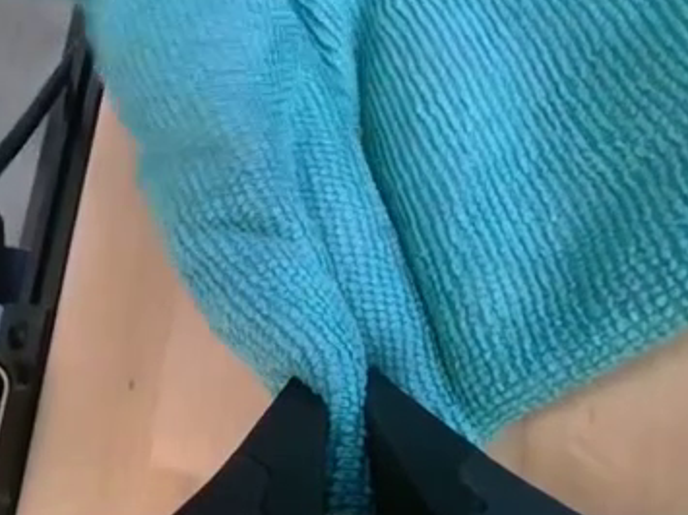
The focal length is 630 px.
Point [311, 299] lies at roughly 10 cm from the camera.
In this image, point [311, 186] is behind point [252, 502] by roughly 6 cm.
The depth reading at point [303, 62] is 13 cm.
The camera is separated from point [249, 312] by 10 cm.
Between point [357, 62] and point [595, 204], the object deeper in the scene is point [357, 62].
